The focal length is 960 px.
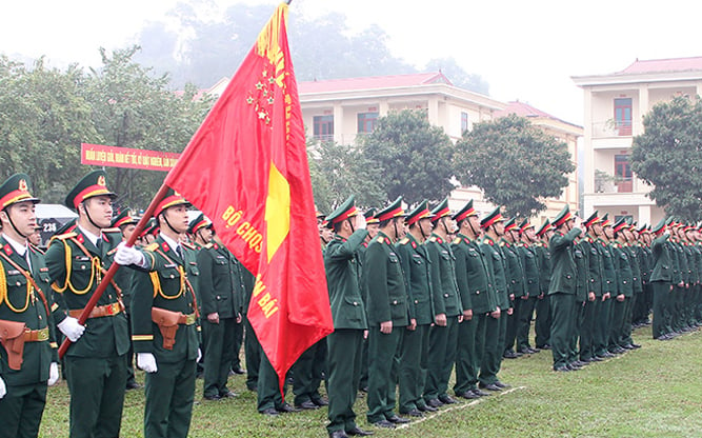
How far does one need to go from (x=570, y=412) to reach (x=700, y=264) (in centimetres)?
878

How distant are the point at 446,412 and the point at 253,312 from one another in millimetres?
3966

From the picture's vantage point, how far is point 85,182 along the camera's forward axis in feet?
18.9

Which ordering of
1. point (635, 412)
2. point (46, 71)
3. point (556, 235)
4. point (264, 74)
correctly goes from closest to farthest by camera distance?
point (264, 74)
point (635, 412)
point (556, 235)
point (46, 71)

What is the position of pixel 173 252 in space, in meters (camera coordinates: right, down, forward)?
(-1.12, 0.21, 6.08)

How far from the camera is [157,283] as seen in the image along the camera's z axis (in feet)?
19.5

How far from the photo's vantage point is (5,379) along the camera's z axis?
5070mm

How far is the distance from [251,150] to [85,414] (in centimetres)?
177

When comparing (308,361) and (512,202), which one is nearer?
(308,361)

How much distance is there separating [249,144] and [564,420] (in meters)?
4.21

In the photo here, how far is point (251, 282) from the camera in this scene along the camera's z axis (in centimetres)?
989

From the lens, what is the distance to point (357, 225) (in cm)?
846

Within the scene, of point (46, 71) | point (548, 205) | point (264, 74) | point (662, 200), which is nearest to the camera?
point (264, 74)

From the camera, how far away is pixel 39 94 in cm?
2427

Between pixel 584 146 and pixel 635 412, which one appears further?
pixel 584 146

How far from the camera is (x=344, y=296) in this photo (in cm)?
781

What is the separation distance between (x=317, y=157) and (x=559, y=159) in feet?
33.6

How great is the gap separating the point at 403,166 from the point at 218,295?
3141cm

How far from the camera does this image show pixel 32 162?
2395 centimetres

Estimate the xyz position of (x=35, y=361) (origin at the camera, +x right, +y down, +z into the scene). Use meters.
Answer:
(-1.69, 0.76, 5.15)

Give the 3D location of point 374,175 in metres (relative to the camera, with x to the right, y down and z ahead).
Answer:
(0.98, -1.84, 40.61)

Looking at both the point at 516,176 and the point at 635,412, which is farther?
the point at 516,176

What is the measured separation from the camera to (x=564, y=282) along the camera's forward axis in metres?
11.6
